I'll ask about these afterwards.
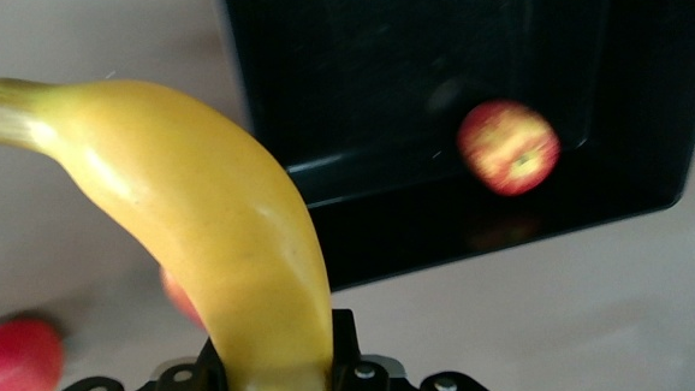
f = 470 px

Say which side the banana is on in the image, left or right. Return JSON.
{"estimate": "left"}
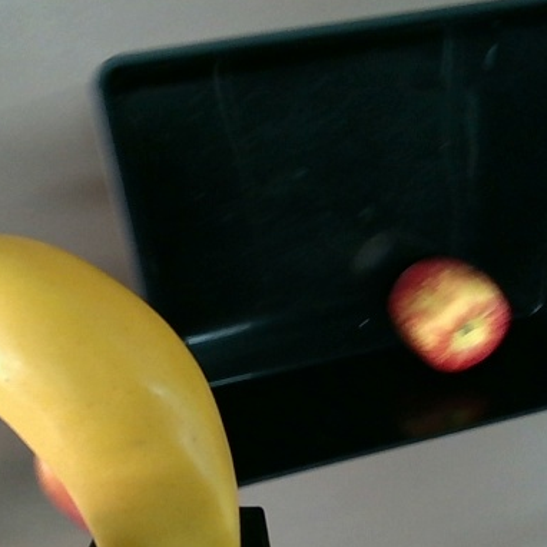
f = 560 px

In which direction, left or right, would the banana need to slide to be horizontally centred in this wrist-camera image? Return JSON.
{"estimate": "right"}
